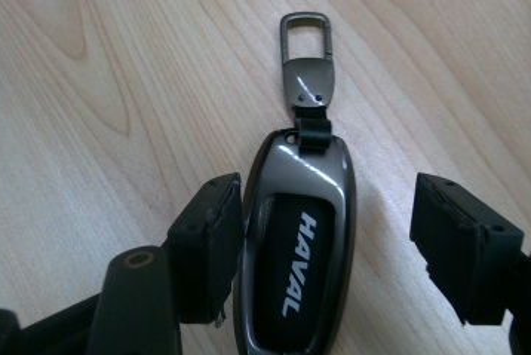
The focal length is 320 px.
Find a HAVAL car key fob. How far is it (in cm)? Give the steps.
Position in the image: (300, 196)
Edges: (248, 180), (353, 192)
Size in pixels = sqrt((353 - 248)^2 + (192 - 180)^2) = 106 px
Real size ≈ 3.7 cm
Depth = focal length * real size / size in pixels = 320 * 3.7 / 106 = 11.2 cm
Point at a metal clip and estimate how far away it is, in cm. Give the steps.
Position in the image: (309, 72)
Edges: (282, 62), (330, 58)
Size in pixels = sqrt((330 - 282)^2 + (62 - 58)^2) = 48 px
Real size ≈ 2.0 cm
Depth = focal length * real size / size in pixels = 320 * 2.0 / 48 = 13.3 cm
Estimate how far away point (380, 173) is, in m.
0.131
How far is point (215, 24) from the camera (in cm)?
13.8
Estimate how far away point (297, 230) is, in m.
0.111
